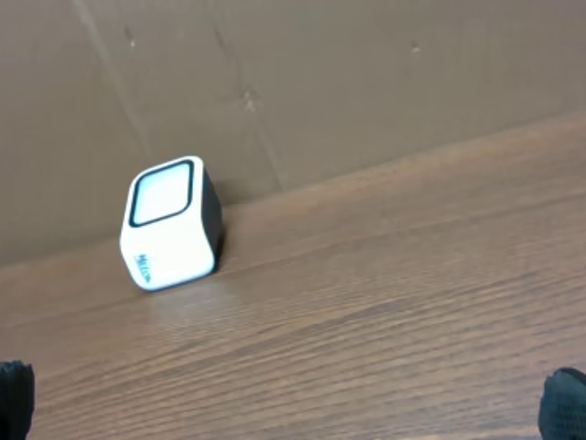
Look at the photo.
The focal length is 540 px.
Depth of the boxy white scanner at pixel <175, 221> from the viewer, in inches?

The depth is 20.7 inches.

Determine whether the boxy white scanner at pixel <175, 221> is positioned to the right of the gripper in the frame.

No

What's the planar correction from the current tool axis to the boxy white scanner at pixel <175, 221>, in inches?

Move the gripper 4.4 inches to the left and 6.7 inches down.

